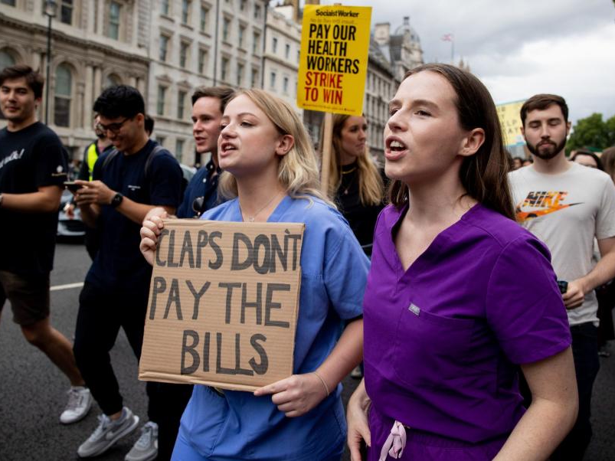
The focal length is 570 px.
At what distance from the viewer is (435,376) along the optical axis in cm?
138

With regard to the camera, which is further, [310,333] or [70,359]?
[70,359]

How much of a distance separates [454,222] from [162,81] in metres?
38.9

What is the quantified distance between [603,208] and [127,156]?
9.37 ft

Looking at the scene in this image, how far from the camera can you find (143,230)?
2.08 m

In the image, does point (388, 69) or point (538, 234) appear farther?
point (388, 69)

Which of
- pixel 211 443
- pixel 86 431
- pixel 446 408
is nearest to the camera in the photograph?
pixel 446 408

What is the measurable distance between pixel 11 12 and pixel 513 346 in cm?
3310

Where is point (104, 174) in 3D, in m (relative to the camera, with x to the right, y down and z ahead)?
(-1.31, -0.36, 3.71)

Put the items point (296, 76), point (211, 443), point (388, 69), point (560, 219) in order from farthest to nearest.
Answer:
1. point (388, 69)
2. point (296, 76)
3. point (560, 219)
4. point (211, 443)

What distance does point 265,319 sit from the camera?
1822 mm

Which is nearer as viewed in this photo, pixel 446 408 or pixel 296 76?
pixel 446 408

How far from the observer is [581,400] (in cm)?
294

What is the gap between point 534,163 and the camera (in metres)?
3.38

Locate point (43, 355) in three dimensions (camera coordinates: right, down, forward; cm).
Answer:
(-240, 114, 523)

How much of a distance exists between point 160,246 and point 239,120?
538 millimetres

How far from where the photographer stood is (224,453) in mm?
1845

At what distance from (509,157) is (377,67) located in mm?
66011

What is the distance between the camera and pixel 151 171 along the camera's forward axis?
346 cm

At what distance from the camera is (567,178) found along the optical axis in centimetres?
319

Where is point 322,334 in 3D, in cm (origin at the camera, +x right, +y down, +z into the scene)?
(5, 37, 199)

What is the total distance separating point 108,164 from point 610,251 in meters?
3.11

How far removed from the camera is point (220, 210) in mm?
2339
